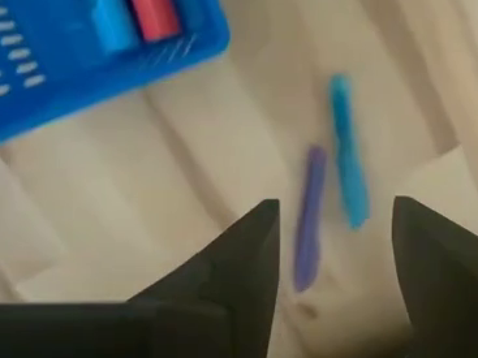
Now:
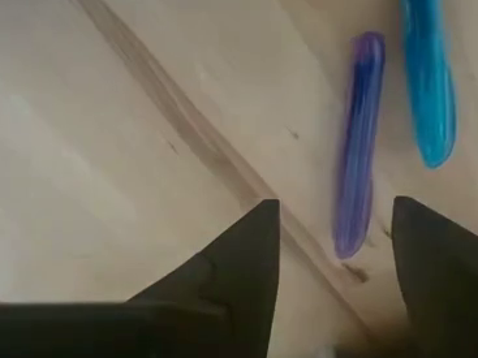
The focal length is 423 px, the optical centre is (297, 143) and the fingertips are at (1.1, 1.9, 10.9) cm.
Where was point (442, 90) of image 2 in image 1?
[358, 180]
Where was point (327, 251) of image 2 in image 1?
[288, 291]
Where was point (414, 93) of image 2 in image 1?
[342, 181]
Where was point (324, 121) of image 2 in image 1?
[290, 197]
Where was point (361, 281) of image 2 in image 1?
[312, 318]
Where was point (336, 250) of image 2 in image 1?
[295, 288]
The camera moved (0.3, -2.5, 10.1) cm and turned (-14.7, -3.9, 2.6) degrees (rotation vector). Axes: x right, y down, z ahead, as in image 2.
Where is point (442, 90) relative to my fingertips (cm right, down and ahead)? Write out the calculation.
In image 1: (358, 180)
Lens distortion: small
Without the rotation = (358, 180) rotated by (14.7, 3.9, -2.6) degrees = (388, 67)
Parallax in x = 388 - 442 = -54 px
Pixels from centre = 388 - 297 = 91 px
Depth = (focal length · move right - pixels from centre · move ahead) / parallax = (423 · 0.3 - 91 · 10.1) / (-54) = (126.9 - 919.1) / (-54) = -792.2 / (-54) = 14.7 cm
Right of the camera = (x - centre x) · depth / focal length = (442 - 297) · 14.7 / 423 = 5.0 cm
Down from the camera = (y - centre y) · depth / focal length = (90 - 143) · 14.7 / 423 = -1.8 cm
From the fingertips = (right, down, depth) - fingertips = (5.0, -1.8, 14.7) - (1.1, 1.9, 10.9) = (3.9, -3.7, 3.8) cm
Between the fingers? no
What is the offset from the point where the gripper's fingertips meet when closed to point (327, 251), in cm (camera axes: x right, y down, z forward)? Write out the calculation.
In image 1: (288, 291)
Lens distortion: small
Without the rotation = (288, 291) rotated by (14.7, 3.9, -2.6) degrees = (321, 177)
Parallax in y = 177 - 251 = -74 px
Pixels from centre = 177 - 143 = 34 px
Depth = (focal length · move down - pixels from centre · move ahead) / parallax = (423 · (-2.5) - 34 · 10.1) / (-74) = (-1057.5 - 343.4) / (-74) = -1400.9 / (-74) = 18.9 cm
Right of the camera = (x - centre x) · depth / focal length = (327 - 297) · 18.9 / 423 = 1.3 cm
Down from the camera = (y - centre y) · depth / focal length = (251 - 143) · 18.9 / 423 = 4.8 cm
From the fingertips = (right, down, depth) - fingertips = (1.3, 4.8, 18.9) - (1.1, 1.9, 10.9) = (0.2, 2.9, 8.0) cm
Between the fingers? no
